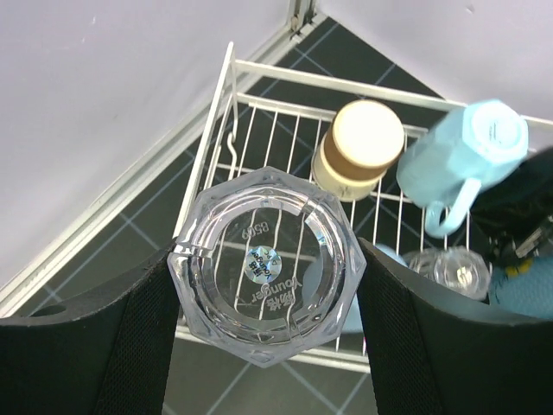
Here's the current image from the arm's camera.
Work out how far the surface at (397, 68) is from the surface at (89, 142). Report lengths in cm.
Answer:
approximately 41.4 cm
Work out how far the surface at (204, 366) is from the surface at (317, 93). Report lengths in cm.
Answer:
approximately 36.3 cm
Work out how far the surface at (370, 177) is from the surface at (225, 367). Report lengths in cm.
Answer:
approximately 24.3 cm
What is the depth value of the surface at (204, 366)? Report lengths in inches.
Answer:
approximately 13.9 in
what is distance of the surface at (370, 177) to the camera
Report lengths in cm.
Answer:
approximately 31.9 cm
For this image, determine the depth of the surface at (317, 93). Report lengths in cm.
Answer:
approximately 46.1 cm
